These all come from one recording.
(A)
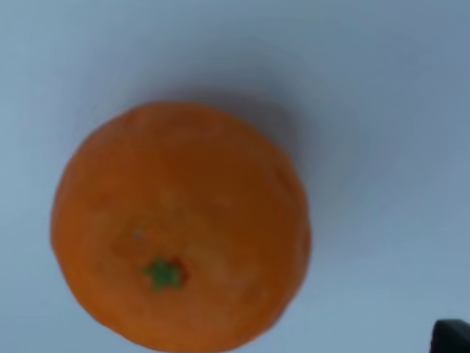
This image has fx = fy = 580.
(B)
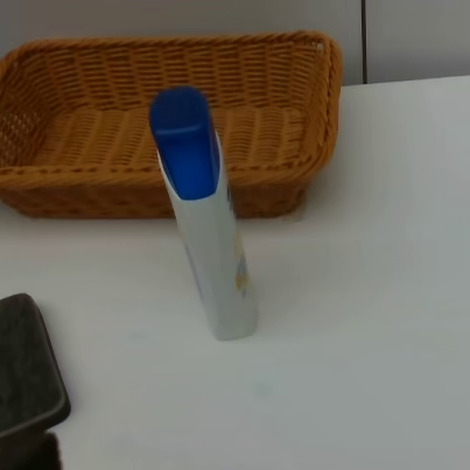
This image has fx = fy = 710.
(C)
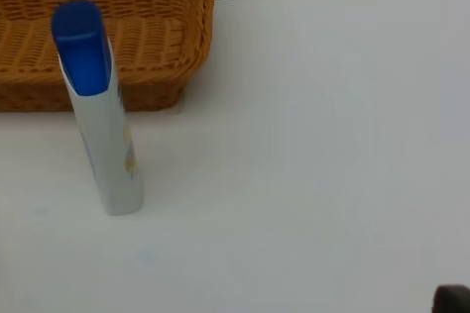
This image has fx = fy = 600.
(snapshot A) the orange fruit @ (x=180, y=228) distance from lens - 147 mm.
